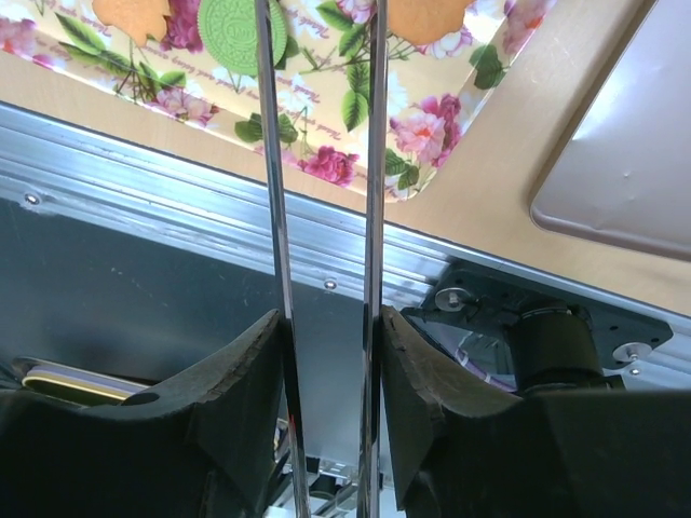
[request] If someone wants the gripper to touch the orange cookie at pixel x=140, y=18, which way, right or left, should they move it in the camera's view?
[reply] Left
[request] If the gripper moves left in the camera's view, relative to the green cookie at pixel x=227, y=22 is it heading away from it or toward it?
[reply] Toward it
